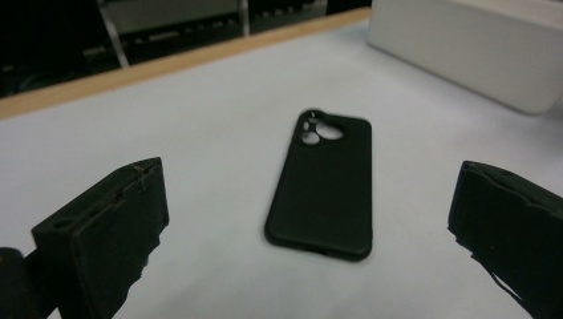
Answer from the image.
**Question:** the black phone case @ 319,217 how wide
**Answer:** 7.4cm

